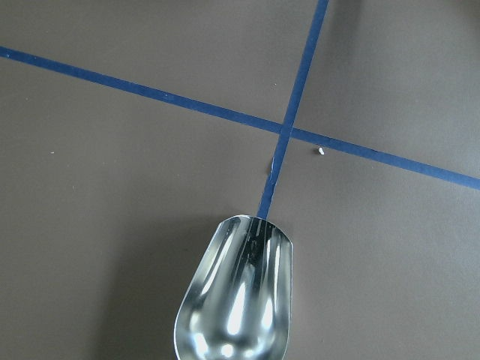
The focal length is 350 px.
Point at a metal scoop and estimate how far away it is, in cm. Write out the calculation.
Location: (234, 313)
Edges: (189, 287), (290, 289)
Apparent span = √((290 - 189)² + (289 - 287)²) = 101 px
Real span ≈ 9.2 cm
Depth = focal length · real span / apparent span = 350 · 9.2 / 101 = 31.9 cm
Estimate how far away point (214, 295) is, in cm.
30.5
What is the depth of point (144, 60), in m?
0.343
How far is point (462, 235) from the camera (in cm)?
33.3
